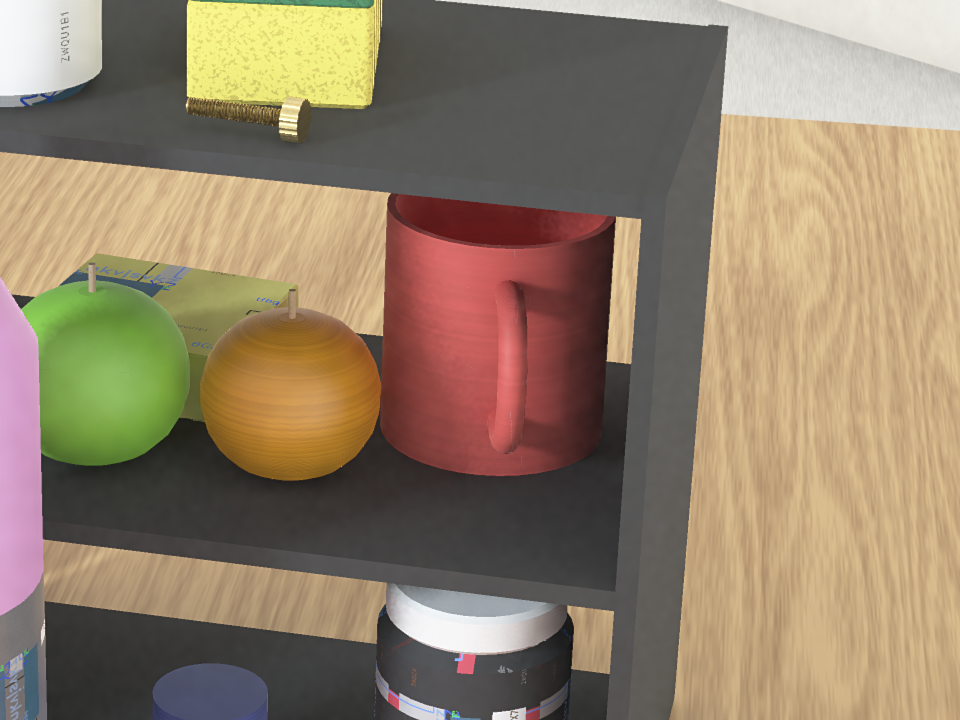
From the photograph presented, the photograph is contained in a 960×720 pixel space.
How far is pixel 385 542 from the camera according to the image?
95.9 centimetres

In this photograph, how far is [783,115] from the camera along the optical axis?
157.83 inches

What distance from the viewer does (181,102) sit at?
941mm

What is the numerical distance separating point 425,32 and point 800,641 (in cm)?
33.7

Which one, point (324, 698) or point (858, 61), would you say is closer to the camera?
point (324, 698)

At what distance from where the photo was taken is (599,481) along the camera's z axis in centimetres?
100.8

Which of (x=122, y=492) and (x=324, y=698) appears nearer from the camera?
(x=122, y=492)

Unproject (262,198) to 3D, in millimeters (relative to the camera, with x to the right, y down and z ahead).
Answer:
(-126, -94, 1659)

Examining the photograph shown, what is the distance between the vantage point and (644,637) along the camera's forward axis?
3.211 feet

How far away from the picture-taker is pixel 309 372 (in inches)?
38.02

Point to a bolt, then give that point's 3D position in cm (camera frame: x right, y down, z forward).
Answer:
[283,118], at (-6.2, -7.6, 90.2)

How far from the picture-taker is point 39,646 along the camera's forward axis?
910 mm

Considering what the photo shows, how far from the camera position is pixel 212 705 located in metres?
1.038

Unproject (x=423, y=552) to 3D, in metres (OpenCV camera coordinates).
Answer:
(-0.019, 0.064, 0.953)

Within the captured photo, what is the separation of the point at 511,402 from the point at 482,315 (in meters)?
0.041

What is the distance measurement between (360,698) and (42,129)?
31.7 centimetres

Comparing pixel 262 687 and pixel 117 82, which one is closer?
pixel 117 82

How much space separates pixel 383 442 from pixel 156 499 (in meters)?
0.092
